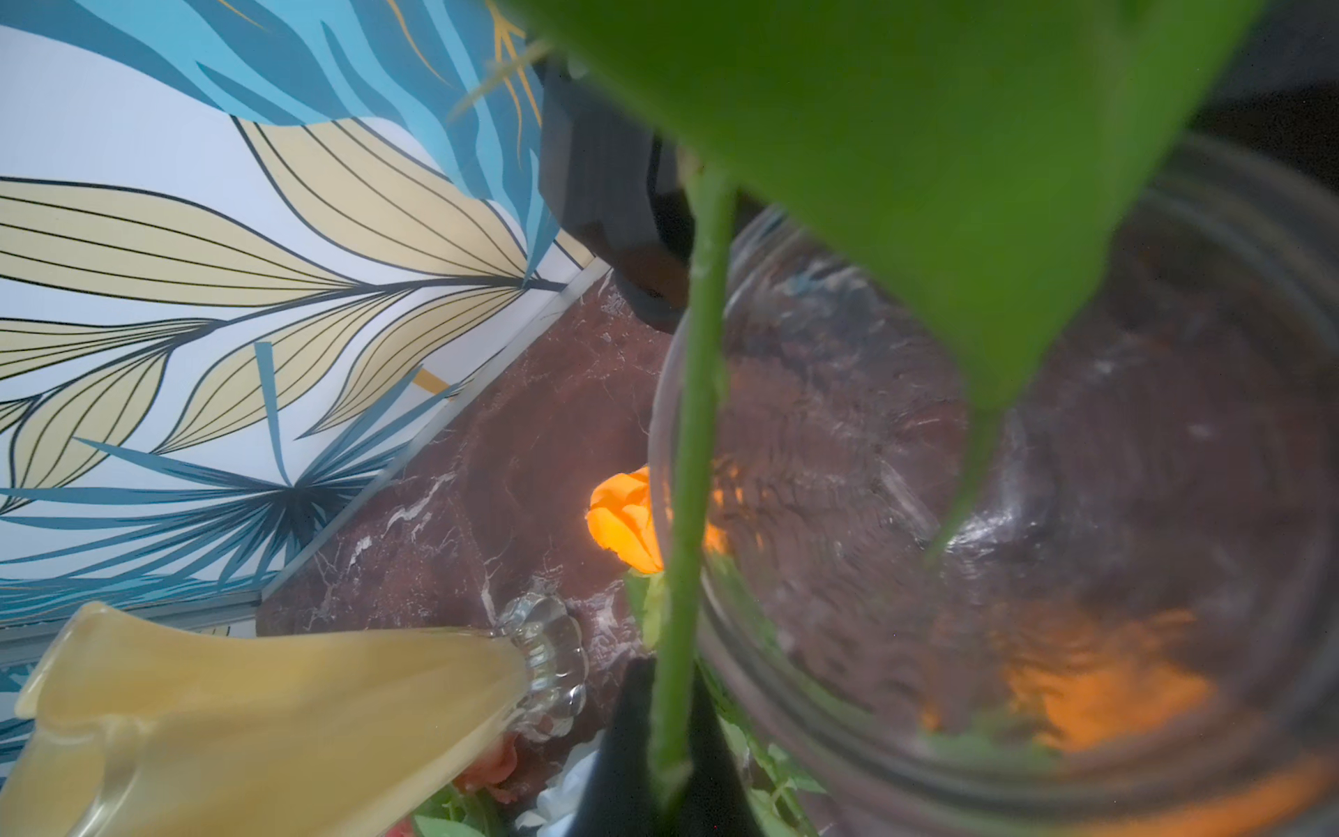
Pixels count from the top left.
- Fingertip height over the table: 17.6 cm
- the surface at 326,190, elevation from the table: 15.7 cm
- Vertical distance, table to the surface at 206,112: 21.2 cm
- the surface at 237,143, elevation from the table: 19.8 cm
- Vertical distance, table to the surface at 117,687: 21.8 cm
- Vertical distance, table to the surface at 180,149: 21.5 cm
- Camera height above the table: 26.2 cm
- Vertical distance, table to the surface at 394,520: 0.0 cm
